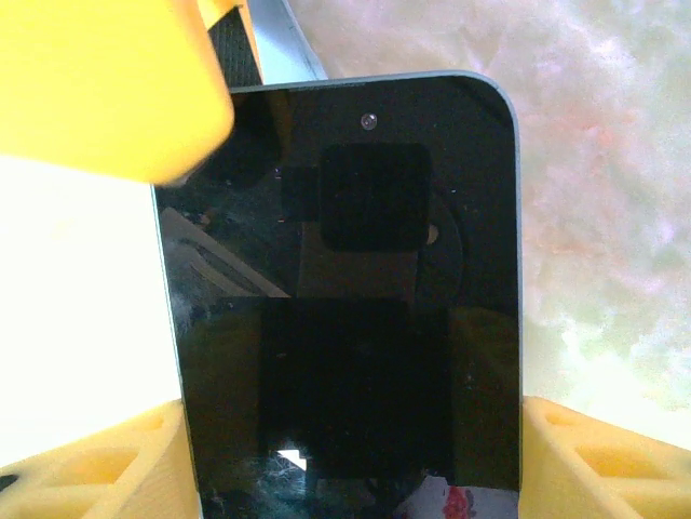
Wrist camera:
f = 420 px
Please tell me the depth of the phone at column 346, row 271 as seen from the camera. In cm, please.
Answer: 8.3 cm.
Please tell me the depth of the spot at pixel column 500, row 17 as seen from the camera. In cm, please.
Answer: 17.5 cm.
Please tell me the depth of the spot at pixel column 178, row 409 as seen from the camera. In cm, please.
Answer: 8.6 cm.
Please tell me the depth of the spot at pixel column 316, row 237 as seen from the camera. In cm, please.
Answer: 8.2 cm.
Please tell me the depth of the spot at pixel column 552, row 449 as seen from the camera. In cm, please.
Answer: 7.2 cm.
Please tell me the depth of the spot at pixel column 341, row 169 as seen from the camera. In cm, please.
Answer: 8.0 cm.
